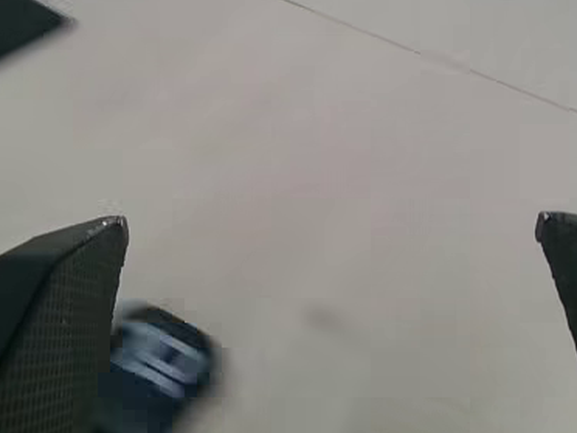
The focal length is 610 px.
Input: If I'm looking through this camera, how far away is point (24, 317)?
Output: 6.5 cm.
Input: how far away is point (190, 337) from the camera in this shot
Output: 16.8 cm.
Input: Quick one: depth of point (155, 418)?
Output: 15.6 cm.
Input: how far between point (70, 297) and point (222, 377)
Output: 9.8 cm.
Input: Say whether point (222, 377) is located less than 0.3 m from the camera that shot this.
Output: Yes.
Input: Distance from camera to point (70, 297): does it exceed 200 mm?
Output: No.
